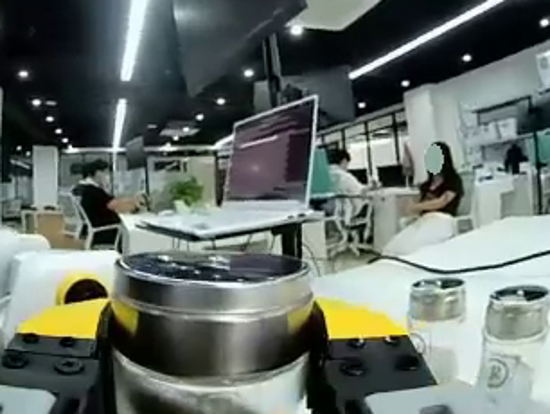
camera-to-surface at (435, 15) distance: 3.8 m
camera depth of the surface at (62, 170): 5.6 m
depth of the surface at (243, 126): 1.0 m
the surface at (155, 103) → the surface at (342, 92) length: 4.1 m
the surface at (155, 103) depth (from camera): 5.3 m
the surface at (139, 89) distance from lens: 5.2 m
